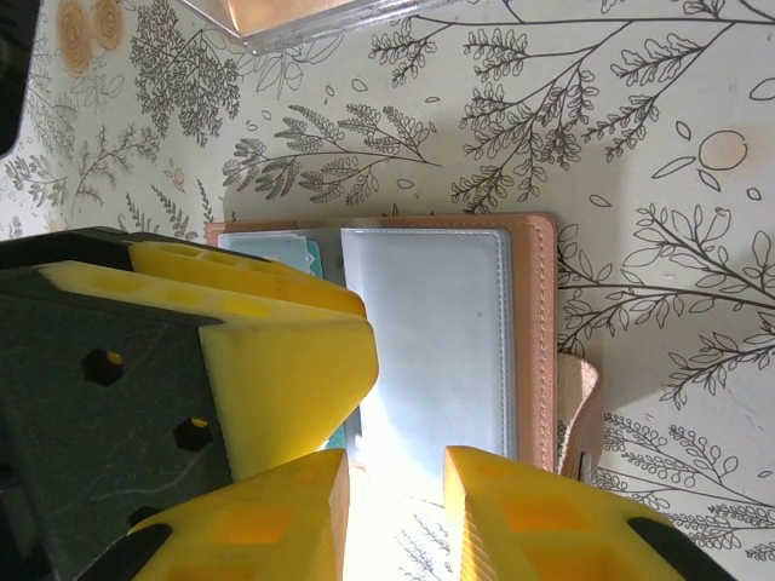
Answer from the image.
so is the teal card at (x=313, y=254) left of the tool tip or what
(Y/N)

Y

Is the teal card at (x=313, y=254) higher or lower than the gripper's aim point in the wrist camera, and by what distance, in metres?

0.010 up

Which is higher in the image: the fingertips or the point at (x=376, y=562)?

the fingertips

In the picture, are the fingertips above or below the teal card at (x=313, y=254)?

below

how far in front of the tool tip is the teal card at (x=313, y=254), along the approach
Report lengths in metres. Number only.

0.093

